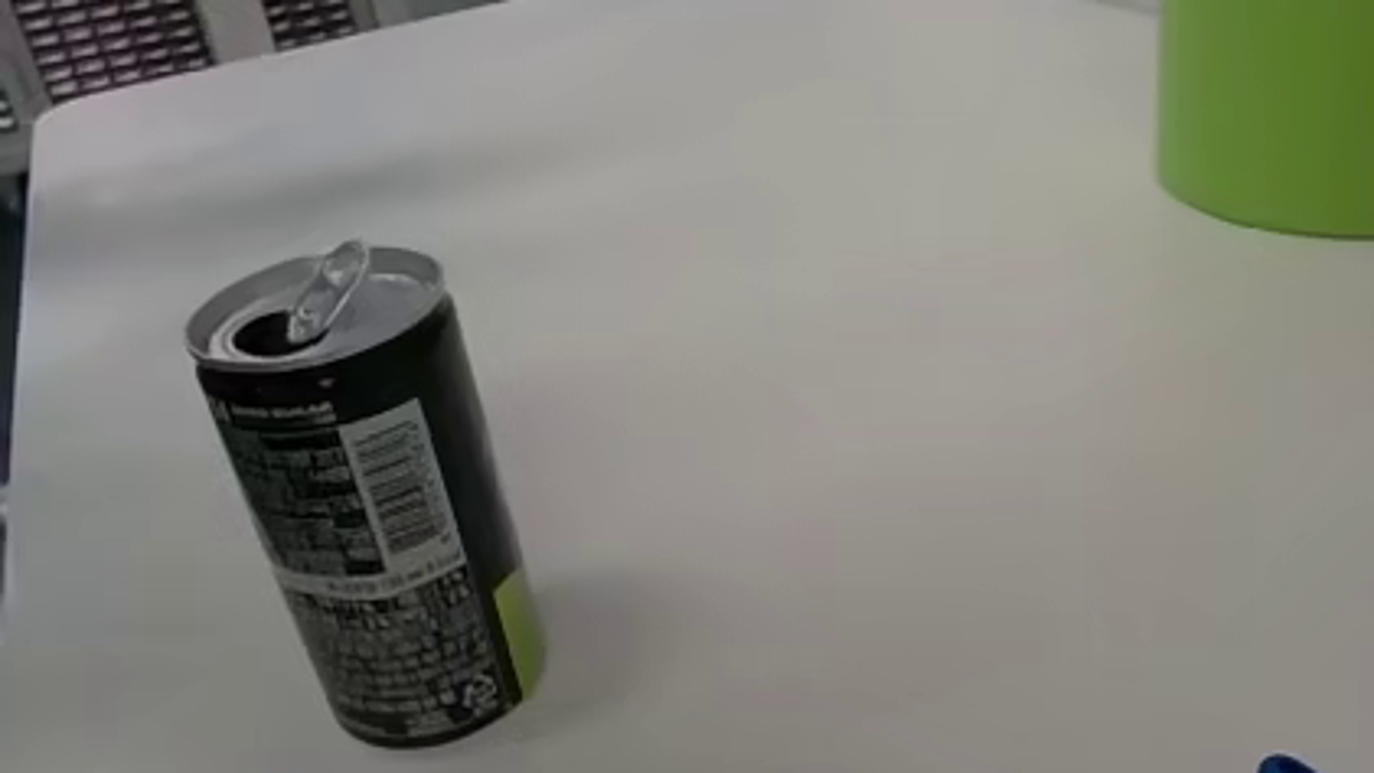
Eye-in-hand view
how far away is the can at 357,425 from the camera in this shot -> 24.7cm
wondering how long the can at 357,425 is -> 11.1cm
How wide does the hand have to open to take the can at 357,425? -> 4.9cm
